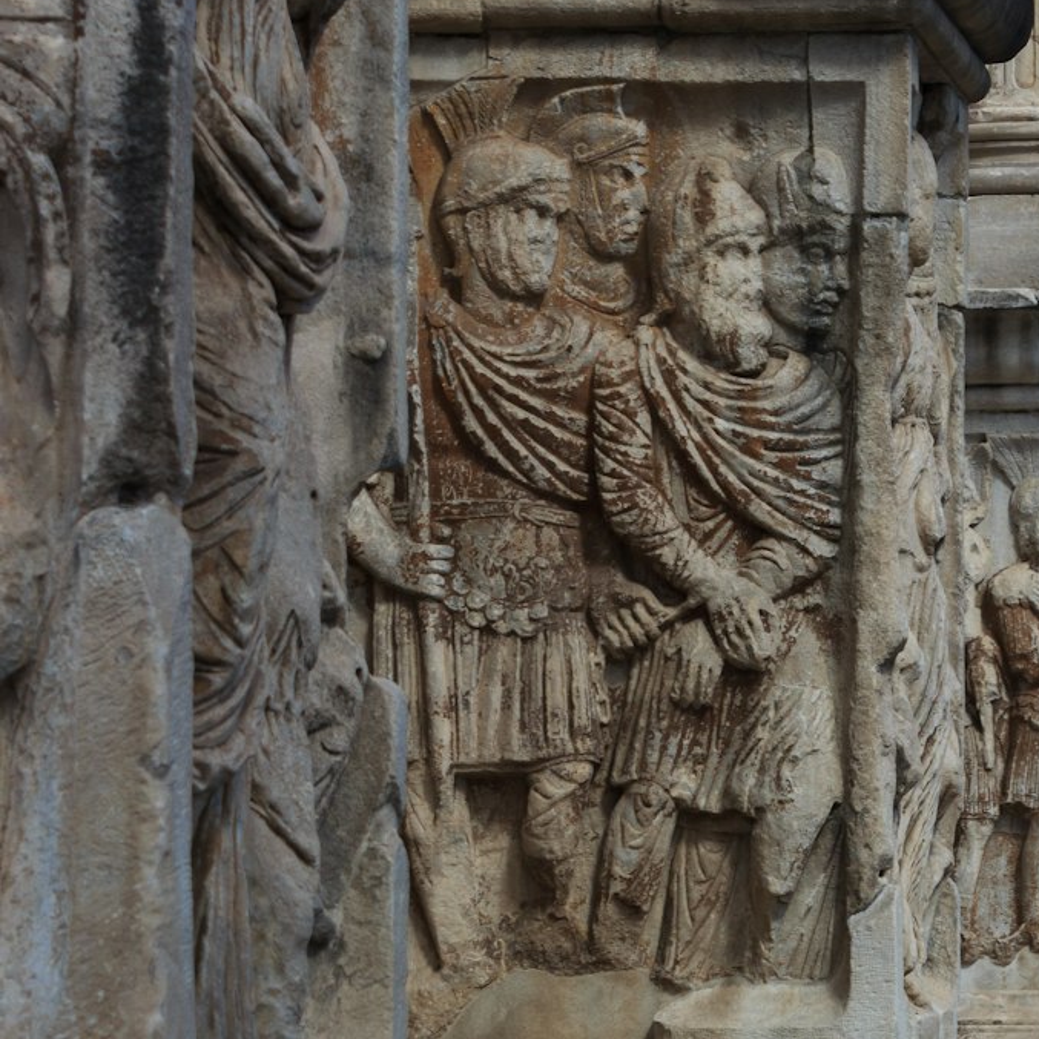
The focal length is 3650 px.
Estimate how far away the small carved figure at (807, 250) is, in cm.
650.4
